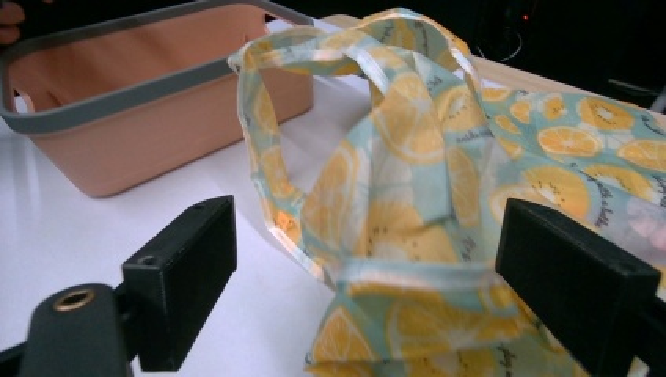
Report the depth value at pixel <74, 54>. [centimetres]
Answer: That's 37.3cm.
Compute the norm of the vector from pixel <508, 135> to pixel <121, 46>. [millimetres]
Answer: That's roughly 435mm.
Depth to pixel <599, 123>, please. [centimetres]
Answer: Estimated at 31.0cm.
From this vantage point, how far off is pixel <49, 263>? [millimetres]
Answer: It's 256mm away.
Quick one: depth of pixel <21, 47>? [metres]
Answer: It's roughly 0.332m from the lens.
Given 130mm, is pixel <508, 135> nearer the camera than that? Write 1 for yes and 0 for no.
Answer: 0
